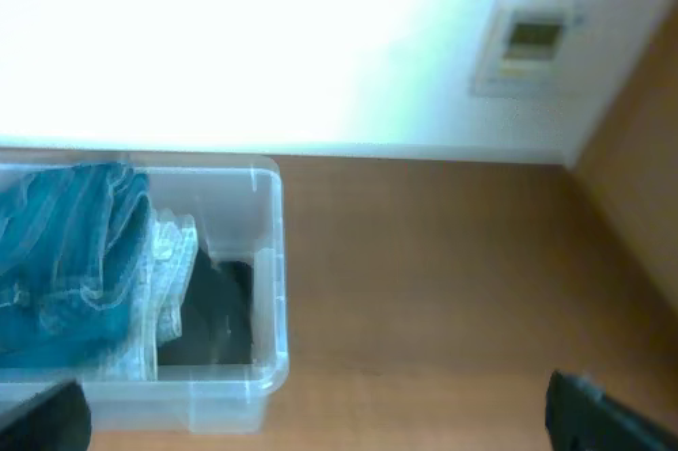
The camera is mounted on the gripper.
depth from camera for the container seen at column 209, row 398

33.4 cm.

How far is the light blue jeans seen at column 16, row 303 from the end of the gripper fingers?

32.1 cm.

Say whether the container is left of the gripper.

Yes.

